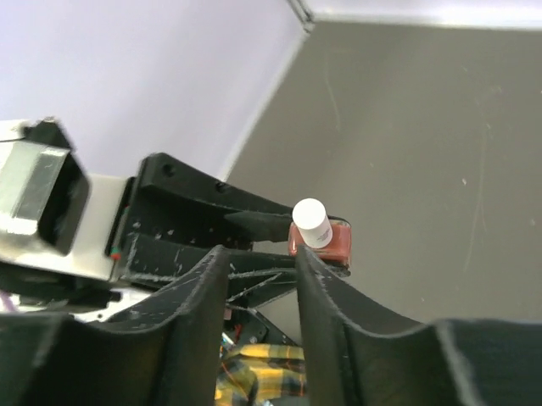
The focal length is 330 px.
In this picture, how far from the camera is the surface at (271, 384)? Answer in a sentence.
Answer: That's 23.7 inches.
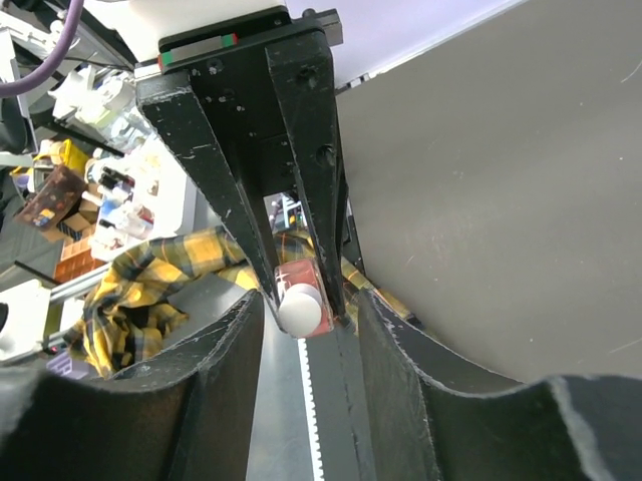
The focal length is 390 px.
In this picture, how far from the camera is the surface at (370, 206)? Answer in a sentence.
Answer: That's 26.2 inches.
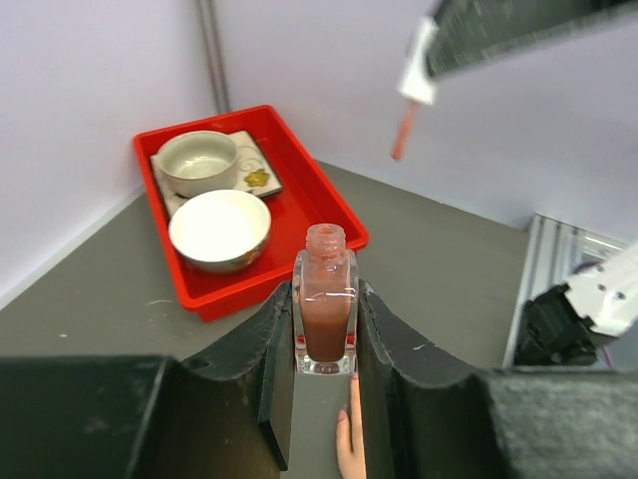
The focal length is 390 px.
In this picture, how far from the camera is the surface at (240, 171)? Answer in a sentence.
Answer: That's 30.5 inches.
